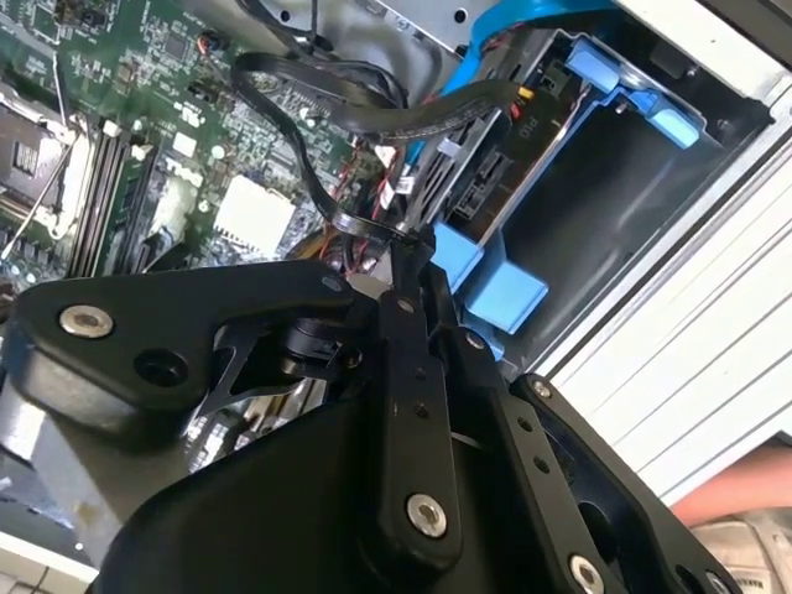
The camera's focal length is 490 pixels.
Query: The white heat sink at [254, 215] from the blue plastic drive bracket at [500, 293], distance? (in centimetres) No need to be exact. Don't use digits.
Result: twenty centimetres
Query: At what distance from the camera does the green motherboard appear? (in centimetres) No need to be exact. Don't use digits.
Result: thirty-three centimetres
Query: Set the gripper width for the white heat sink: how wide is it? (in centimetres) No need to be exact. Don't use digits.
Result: five centimetres
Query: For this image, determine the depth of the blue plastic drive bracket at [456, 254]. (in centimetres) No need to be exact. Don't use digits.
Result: nineteen centimetres
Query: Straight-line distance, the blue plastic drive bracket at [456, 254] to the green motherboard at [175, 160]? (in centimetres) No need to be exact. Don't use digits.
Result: twenty-three centimetres
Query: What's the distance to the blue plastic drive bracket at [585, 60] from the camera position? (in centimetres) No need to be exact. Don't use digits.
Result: fifteen centimetres
